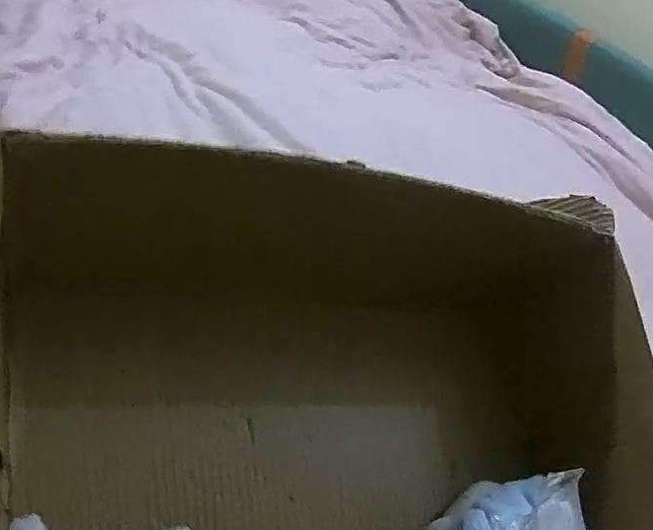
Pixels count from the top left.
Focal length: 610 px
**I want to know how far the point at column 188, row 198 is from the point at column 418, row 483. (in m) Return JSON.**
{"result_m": 0.175}

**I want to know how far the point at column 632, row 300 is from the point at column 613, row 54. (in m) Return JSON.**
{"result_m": 1.166}

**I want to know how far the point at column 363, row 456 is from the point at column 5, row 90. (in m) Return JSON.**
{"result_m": 0.484}

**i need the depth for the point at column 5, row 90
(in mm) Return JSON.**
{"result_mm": 518}

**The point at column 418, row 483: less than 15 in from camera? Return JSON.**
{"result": true}

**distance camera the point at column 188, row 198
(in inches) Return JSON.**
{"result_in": 8.5}

